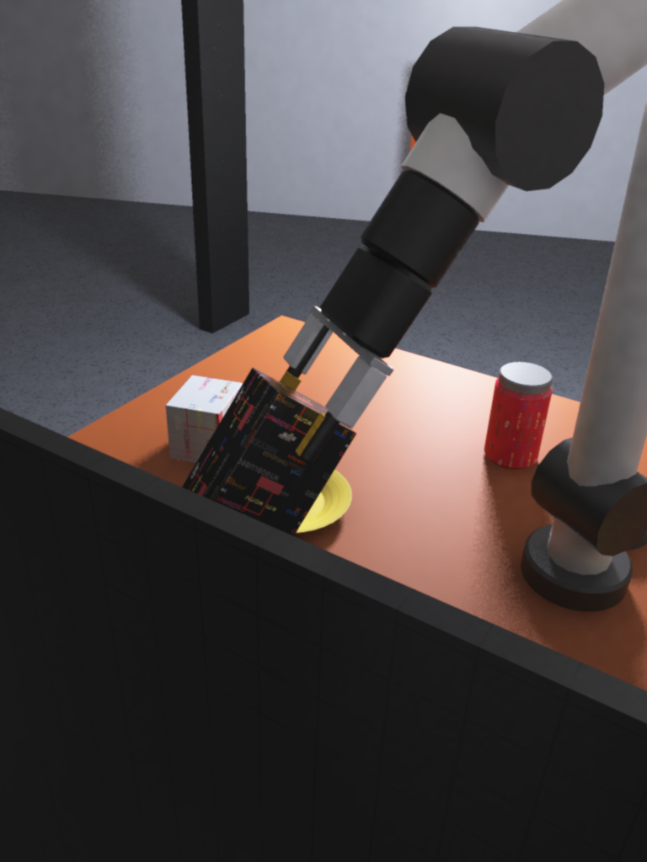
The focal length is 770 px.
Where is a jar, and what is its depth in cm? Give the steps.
Location: (518, 415)
Edge pixels: (507, 467), (528, 363)
Size in pixels = √((528 - 507)² + (467 - 363)²) = 106 px
Physical size ≈ 14.8 cm
Distance = focal length · physical size / size in pixels = 770 · 14.8 / 106 = 107.5 cm
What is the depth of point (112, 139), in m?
4.460
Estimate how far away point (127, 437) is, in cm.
113.8
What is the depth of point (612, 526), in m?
0.800
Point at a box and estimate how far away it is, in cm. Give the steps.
Location: (267, 455)
Edge pixels: (217, 425), (323, 487)
Size in pixels = √((323 - 217)² + (487 - 425)²) = 123 px
Physical size ≈ 9.5 cm
Distance = focal length · physical size / size in pixels = 770 · 9.5 / 123 = 59.5 cm
